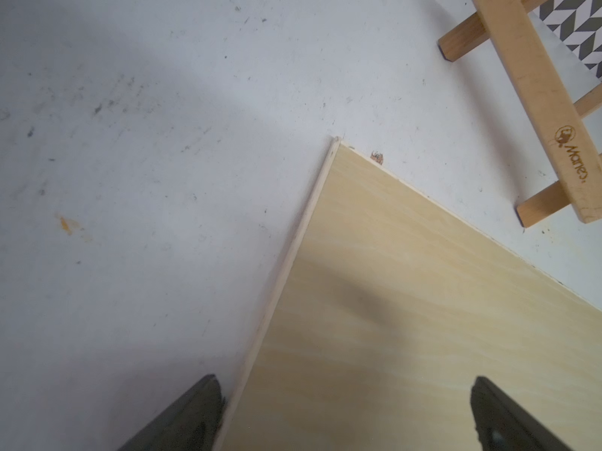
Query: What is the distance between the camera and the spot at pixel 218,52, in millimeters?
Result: Approx. 145 millimeters
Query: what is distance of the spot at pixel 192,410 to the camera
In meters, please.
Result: Approx. 0.078 meters
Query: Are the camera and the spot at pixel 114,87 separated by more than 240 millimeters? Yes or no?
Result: No
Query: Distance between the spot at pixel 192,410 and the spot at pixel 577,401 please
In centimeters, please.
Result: Approx. 24.9 centimeters
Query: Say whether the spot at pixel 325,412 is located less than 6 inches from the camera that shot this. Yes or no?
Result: Yes
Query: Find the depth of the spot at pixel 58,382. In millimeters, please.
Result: Approx. 88 millimeters
